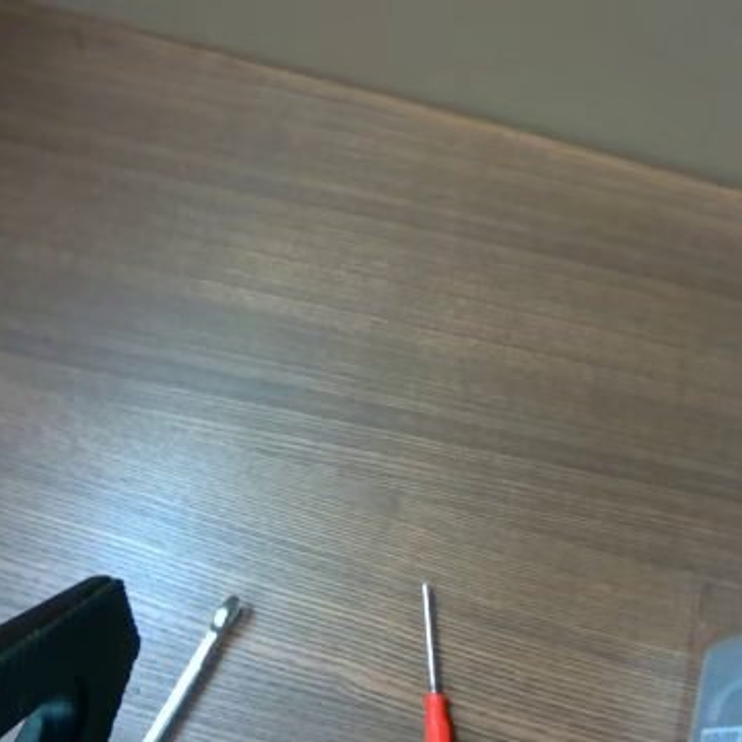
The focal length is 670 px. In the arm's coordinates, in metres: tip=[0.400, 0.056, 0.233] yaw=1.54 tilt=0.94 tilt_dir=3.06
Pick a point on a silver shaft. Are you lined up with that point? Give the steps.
Silver shaft: pixel (203, 664)
Where the gripper would land if lowered straight down: (411, 690)
Gap right in the picture: about -0.097 m
Gap up in the picture: about 0.009 m
Picture right, in the arm's axes = (cos(yaw), sin(yaw)) = (cos(1.54), sin(1.54)) = (0.031, 1.000)
Picture up, in the arm's axes = (-sin(yaw), cos(yaw)) = (-1.000, 0.031)
Move = gap right * picture right + gap up * picture up = -0.097 * (0.031, 1.000) + 0.009 * (-1.000, 0.031) = (-0.012, -0.097) m
New position = tip + move = (0.400, 0.056) + (-0.012, -0.097) = (0.388, -0.041) m
Length of the move = sqrt((-0.012)^2 + (-0.097)^2) = 0.098 m
Lined up (within 0.02 m)? 0.098 >= 0.02, so no
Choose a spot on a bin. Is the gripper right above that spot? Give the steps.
Bin: pixel (732, 691)
Where the gripper would land if lowered straight down: (411, 690)
Gap right in the picture: about 0.155 m
Gap up in the picture: about 0.001 m
Picture right, in the arm's axes = (cos(yaw), sin(yaw)) = (cos(1.54), sin(1.54)) = (0.031, 1.000)
Picture up, in the arm's axes = (-sin(yaw), cos(yaw)) = (-1.000, 0.031)
Move = gap right * picture right + gap up * picture up = 0.155 * (0.031, 1.000) + 0.001 * (-1.000, 0.031) = (0.004, 0.155) m
New position = tip + move = (0.400, 0.056) + (0.004, 0.155) = (0.404, 0.211) m
Length of the move = sqrt(0.004^2 + 0.155^2) = 0.155 m
Lined up (within 0.02 m)? 0.155 >= 0.02, so no
